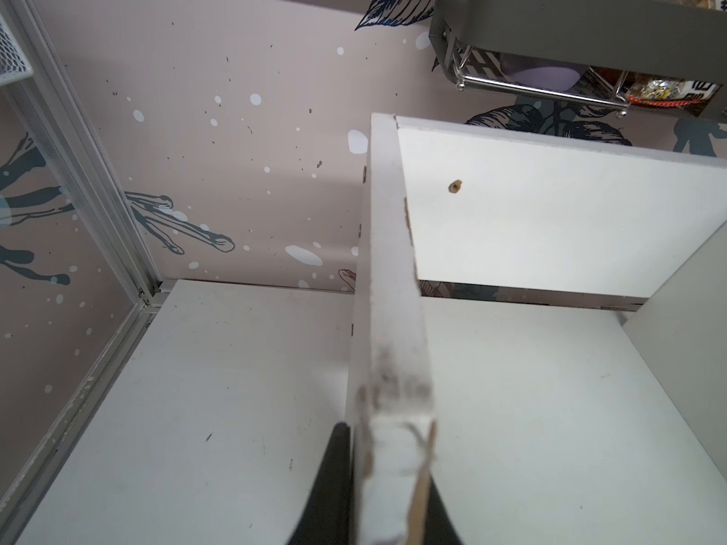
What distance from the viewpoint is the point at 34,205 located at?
374 mm

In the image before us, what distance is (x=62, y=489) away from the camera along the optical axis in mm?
335

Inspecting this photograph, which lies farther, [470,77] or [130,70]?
[130,70]

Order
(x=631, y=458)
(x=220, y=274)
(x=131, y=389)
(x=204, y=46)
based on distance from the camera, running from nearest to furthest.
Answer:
(x=631, y=458) < (x=204, y=46) < (x=131, y=389) < (x=220, y=274)

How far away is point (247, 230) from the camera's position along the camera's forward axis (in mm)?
502

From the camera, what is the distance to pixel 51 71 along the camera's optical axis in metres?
0.351

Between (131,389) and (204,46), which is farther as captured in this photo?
(131,389)

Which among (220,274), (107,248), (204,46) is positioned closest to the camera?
(204,46)

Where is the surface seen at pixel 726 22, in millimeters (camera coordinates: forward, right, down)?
(174, 223, -144)

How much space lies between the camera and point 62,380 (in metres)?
0.427

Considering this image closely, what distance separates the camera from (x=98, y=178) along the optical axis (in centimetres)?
42.7

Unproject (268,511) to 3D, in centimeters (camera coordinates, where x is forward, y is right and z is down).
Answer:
(33.2, -9.9, 23.5)

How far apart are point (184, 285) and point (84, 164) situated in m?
0.201

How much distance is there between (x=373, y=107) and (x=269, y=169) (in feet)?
0.543

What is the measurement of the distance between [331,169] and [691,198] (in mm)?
371

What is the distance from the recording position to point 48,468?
14.94 inches

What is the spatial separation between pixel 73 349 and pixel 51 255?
12.6 centimetres

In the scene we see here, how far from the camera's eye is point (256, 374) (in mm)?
434

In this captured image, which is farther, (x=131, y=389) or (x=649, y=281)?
(x=131, y=389)

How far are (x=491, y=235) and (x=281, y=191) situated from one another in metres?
0.356

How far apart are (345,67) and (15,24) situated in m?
0.330

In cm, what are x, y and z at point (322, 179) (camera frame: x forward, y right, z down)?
(44.8, -5.9, -12.8)

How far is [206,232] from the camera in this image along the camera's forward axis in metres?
0.503
